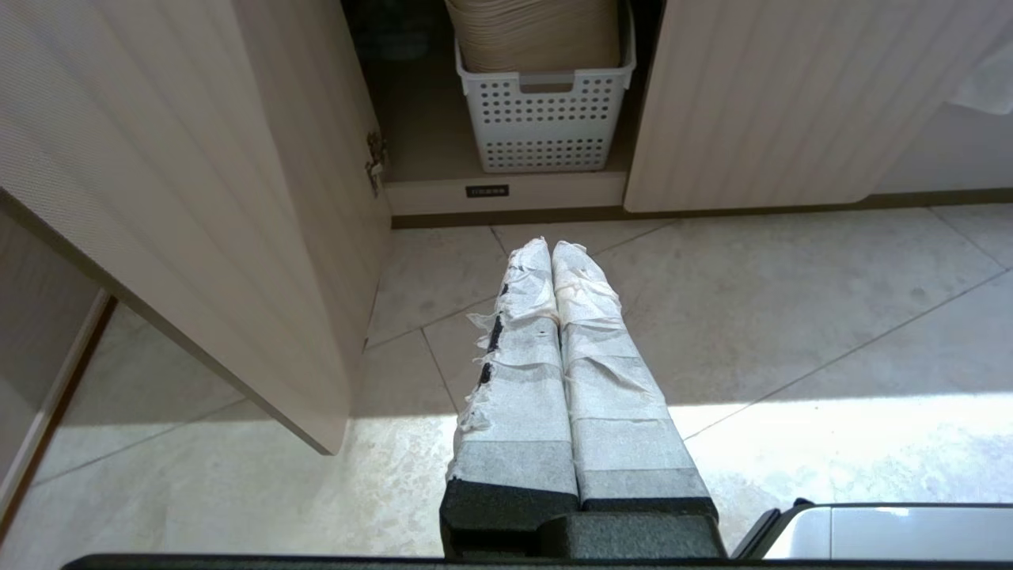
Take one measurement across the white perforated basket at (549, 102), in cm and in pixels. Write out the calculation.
True size ≈ 23.6 cm
Opposite edges: (470, 114), (625, 91)
Size in the image = √((625 - 470)² + (114 - 91)²) = 157 px
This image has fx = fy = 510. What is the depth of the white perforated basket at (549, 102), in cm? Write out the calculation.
Distance from the camera = focal length × true size / size in the image = 510 × 23.6 / 157 = 76.7 cm
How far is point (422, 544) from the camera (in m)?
0.660
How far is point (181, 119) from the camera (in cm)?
38.0
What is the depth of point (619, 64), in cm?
79.3
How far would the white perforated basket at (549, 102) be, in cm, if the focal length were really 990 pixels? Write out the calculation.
Distance from the camera = focal length × true size / size in the image = 990 × 23.6 / 157 = 148.8 cm
